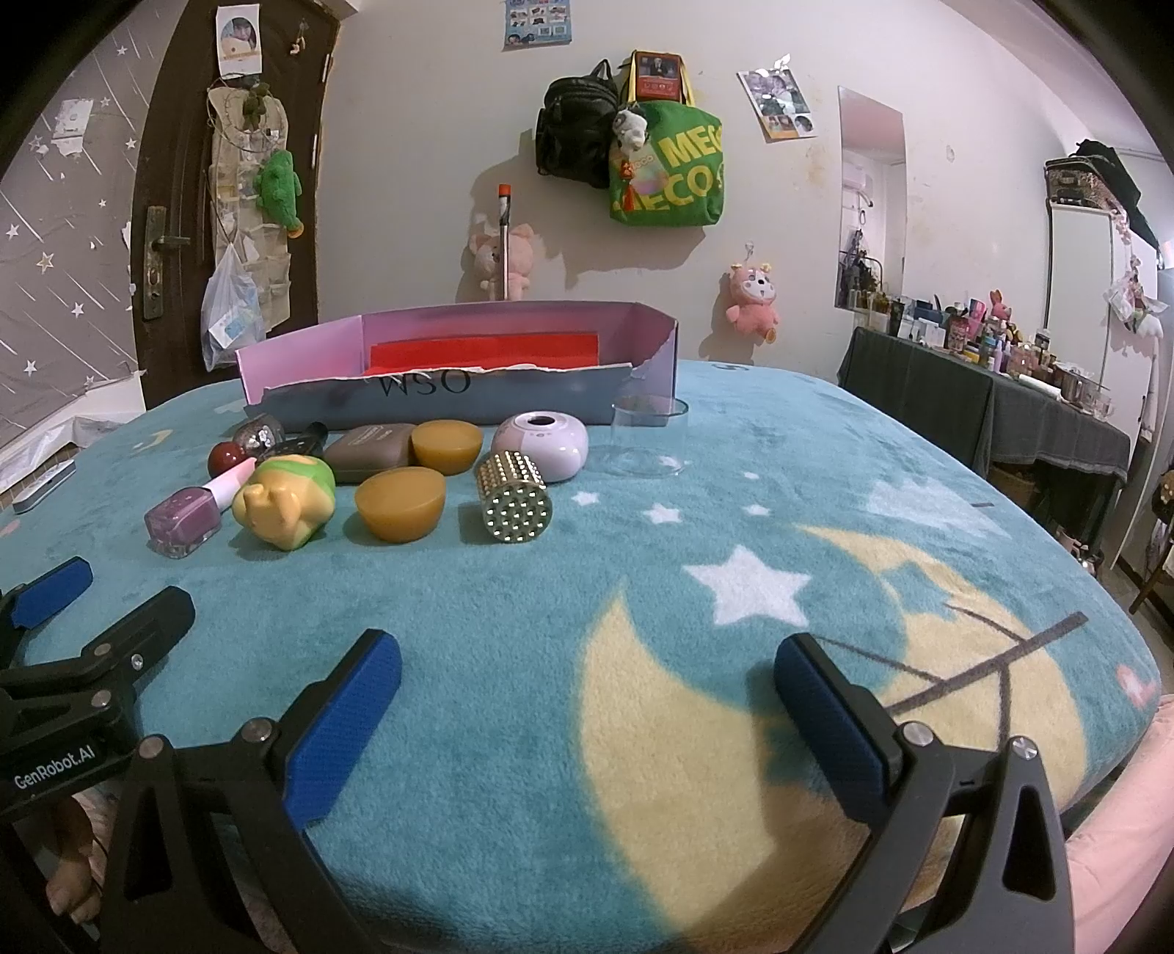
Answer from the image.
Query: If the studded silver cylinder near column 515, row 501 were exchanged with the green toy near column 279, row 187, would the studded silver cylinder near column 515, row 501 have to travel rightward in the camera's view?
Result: no
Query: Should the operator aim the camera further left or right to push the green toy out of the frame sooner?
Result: right
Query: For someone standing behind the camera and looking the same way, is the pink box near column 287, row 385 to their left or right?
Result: left
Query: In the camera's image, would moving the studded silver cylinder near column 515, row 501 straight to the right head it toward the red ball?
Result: no
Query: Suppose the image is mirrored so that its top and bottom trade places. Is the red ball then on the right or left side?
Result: left
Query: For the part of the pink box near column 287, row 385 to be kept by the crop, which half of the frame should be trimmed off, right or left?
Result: right
